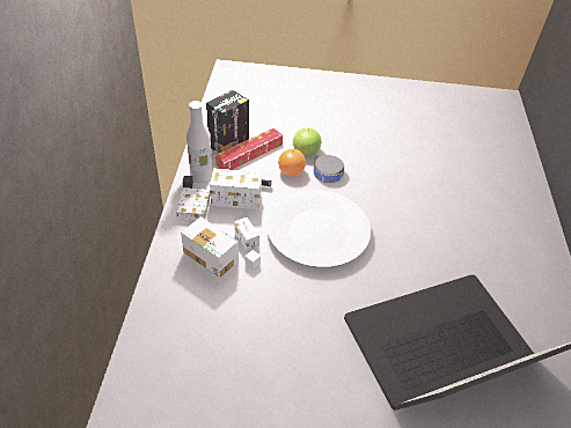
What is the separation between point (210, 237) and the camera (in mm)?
1300

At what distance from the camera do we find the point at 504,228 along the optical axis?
146.6cm

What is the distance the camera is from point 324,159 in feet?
5.152

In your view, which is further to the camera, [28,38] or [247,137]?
[247,137]

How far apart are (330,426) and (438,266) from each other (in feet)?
1.611

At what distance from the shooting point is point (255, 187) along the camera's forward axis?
141.8cm

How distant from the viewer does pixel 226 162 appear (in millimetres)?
1539

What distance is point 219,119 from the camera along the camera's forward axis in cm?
152.1

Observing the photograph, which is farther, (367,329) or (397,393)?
(367,329)

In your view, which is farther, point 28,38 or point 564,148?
point 564,148

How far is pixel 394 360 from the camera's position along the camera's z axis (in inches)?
46.03

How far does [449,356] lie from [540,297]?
0.993ft

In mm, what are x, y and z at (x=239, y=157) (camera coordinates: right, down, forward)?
(-127, -154, 1562)

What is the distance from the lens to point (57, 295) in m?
1.525

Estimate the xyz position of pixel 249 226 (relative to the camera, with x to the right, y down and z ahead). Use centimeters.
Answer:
(-8.7, 2.9, 137.5)

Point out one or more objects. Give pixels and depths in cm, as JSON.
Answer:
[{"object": "laptop", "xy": [441, 341], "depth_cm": 120.5}, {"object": "box", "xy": [227, 120], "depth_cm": 152.6}]

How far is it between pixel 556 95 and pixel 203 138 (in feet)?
3.288

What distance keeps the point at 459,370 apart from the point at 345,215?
483mm
